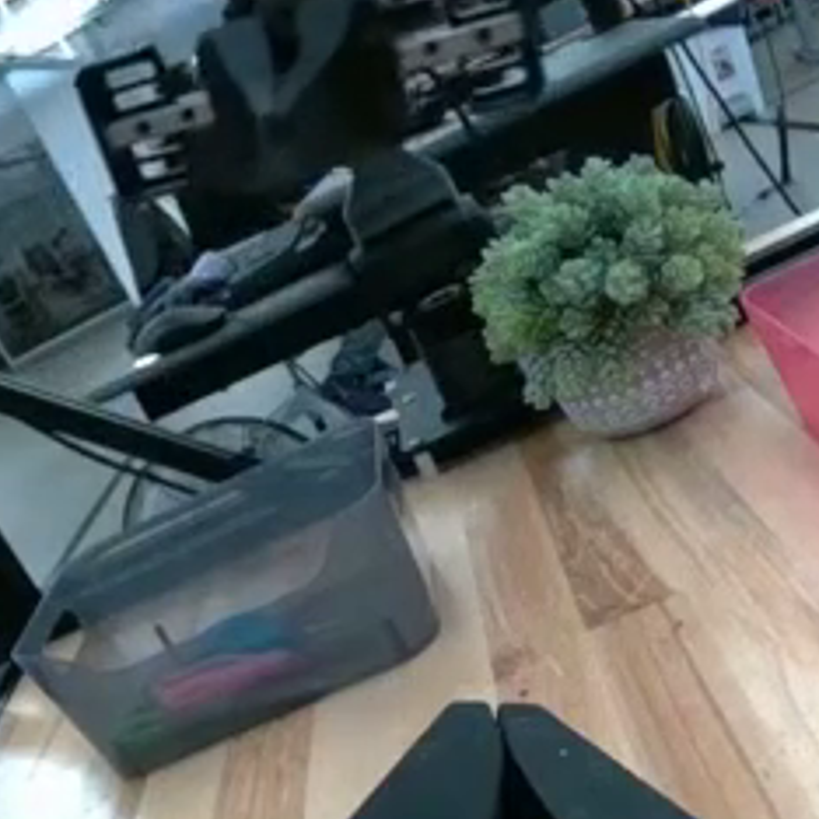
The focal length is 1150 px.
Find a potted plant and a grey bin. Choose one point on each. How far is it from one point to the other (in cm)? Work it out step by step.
Potted plant: pixel (617, 250), depth ≈ 57.2 cm
Grey bin: pixel (166, 600), depth ≈ 66.5 cm
Gap across the image ≈ 30.3 cm
Depth gap = 66.5 − 57.2 = 9.3 cm
Distance = √(gap across the image² + depth gap²) = √(30.3² + 9.3²) = 31.7 cm
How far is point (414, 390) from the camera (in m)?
0.80
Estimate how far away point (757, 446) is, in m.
0.56
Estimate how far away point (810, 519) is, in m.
0.48
